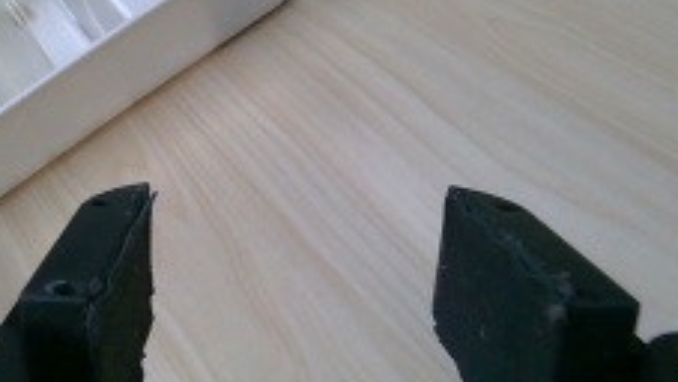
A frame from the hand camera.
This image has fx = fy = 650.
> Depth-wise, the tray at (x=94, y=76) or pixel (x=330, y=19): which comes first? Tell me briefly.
The tray at (x=94, y=76) is nearer the lens.
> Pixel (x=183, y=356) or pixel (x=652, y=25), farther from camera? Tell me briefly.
Looks like pixel (x=652, y=25).
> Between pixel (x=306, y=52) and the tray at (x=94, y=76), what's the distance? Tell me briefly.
10.2 cm
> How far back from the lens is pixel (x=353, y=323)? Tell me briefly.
Depth: 23.4 cm.
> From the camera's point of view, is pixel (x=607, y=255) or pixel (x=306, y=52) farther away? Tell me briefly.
It would be pixel (x=306, y=52).
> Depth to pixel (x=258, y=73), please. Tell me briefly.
31.4 cm from the camera.
